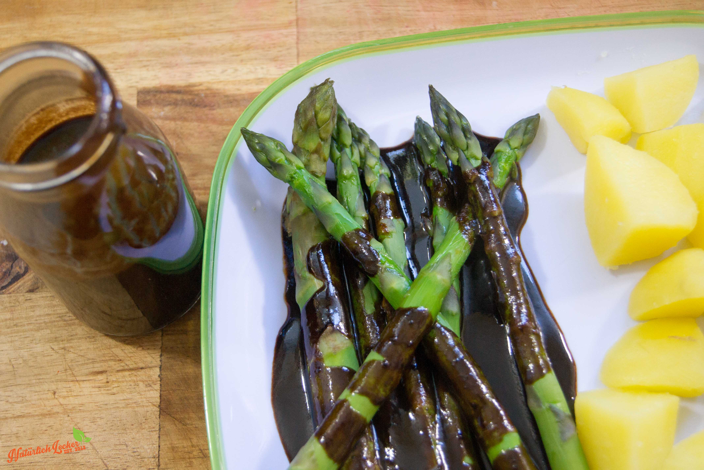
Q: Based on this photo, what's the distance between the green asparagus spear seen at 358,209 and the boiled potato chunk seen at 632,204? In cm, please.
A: 10.4 centimetres
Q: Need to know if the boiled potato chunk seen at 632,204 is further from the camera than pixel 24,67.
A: Yes
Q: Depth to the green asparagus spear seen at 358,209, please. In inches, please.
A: 9.5 inches
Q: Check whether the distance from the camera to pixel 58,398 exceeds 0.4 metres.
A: No
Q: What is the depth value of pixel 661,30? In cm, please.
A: 26.7 centimetres
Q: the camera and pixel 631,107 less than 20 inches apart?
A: Yes
